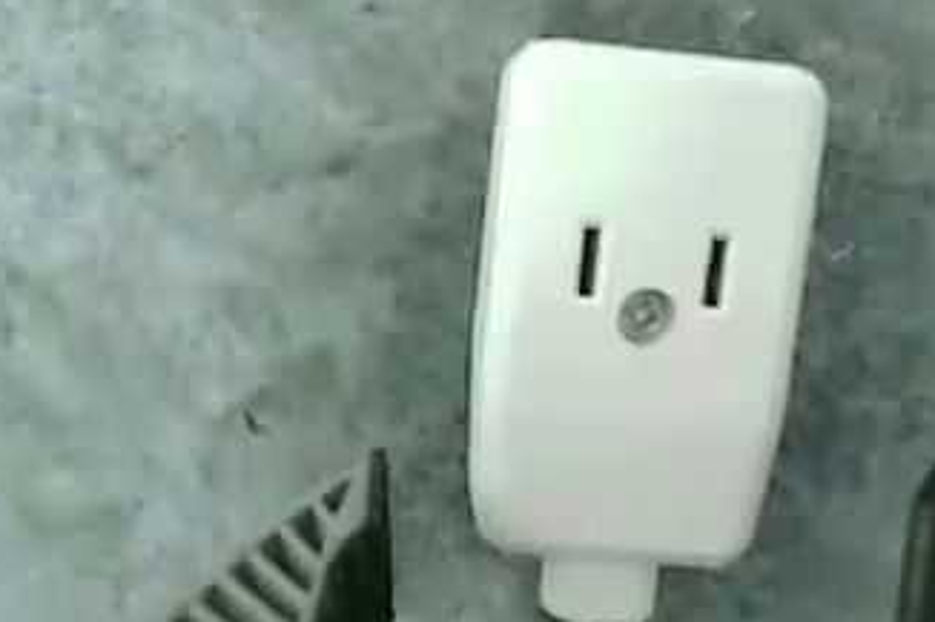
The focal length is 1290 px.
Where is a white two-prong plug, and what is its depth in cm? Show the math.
Location: (658, 176)
Endpoints: (474, 320), (790, 356)
Apparent size = sqrt((790 - 474)**2 + (356 - 320)**2) = 318 px
Actual size ~ 3.1 cm
Distance from the camera = focal length * actual size / apparent size = 1290 * 3.1 / 318 = 12.6 cm
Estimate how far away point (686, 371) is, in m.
0.125
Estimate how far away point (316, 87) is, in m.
0.139
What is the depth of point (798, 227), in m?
0.125
